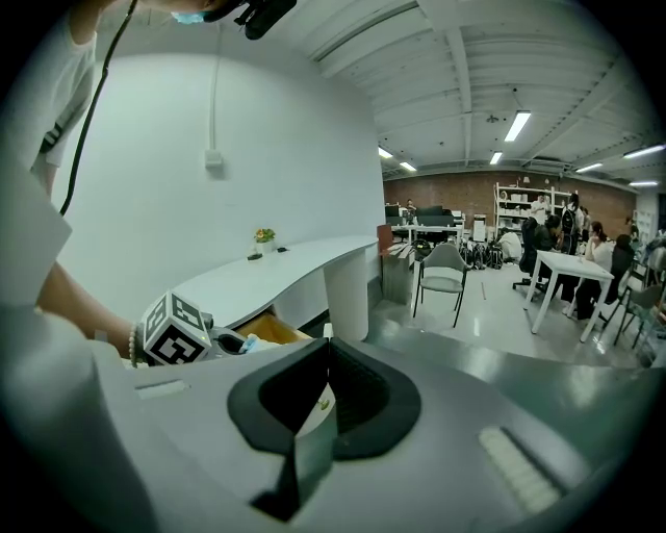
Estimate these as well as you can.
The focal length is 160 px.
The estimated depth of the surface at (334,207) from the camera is 135.3 cm.
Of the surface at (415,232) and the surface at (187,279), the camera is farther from the surface at (415,232).
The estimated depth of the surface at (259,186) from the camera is 85.5 cm.
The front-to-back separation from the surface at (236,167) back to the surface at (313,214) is 45.9 cm.
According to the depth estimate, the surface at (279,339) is 51.0 cm from the camera.
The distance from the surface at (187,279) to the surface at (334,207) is 118.9 cm.
